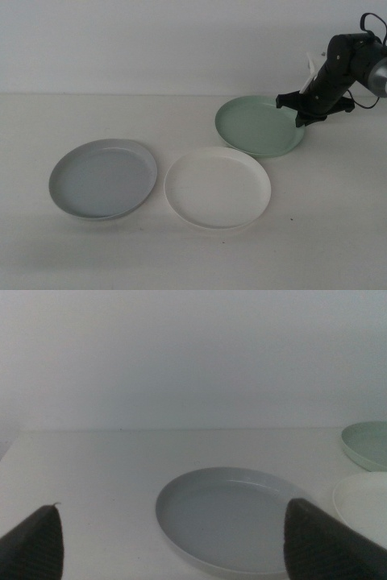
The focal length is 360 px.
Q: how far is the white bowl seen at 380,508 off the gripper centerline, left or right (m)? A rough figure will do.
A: Right: 0.25 metres.
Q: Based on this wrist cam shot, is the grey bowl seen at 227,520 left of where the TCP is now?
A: No.
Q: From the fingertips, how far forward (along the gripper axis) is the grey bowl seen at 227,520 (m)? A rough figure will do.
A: 0.24 metres.
